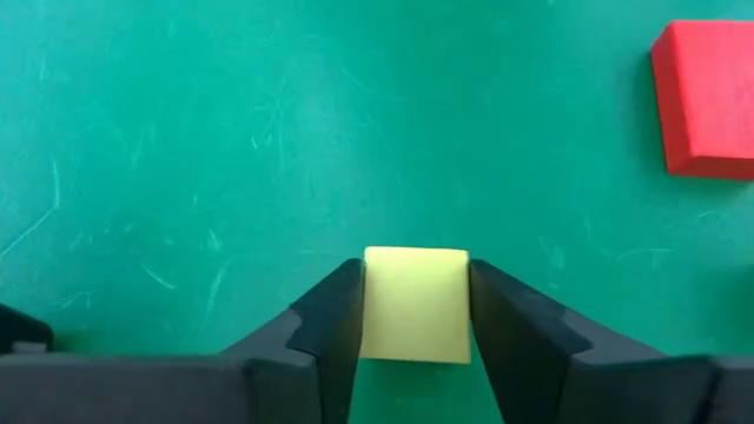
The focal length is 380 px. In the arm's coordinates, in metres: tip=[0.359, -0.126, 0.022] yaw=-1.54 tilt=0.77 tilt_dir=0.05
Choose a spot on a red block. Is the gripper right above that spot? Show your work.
Red block: pixel (702, 48)
Spot straight below the gripper: (414, 283)
Error right in the picture ≈ 0.115 m
Error up in the picture ≈ 0.093 m
Picture right, in the arm's axes = (cos(yaw), sin(yaw)) = (cos(-1.54), sin(-1.54)) = (0.031, -1.000)
Picture up, in the arm's axes = (-sin(yaw), cos(yaw)) = (1.000, 0.031)
Move = error right * picture right + error up * picture up = 0.115 * (0.031, -1.000) + 0.093 * (1.000, 0.031) = (0.097, -0.112) m
New position = tip + move = (0.359, -0.126) + (0.097, -0.112) = (0.456, -0.238) m
Distance to move = sqrt(0.097^2 + (-0.112)^2) = 0.148 m
Lined up (within 0.02 m)? 0.148 >= 0.02, so no
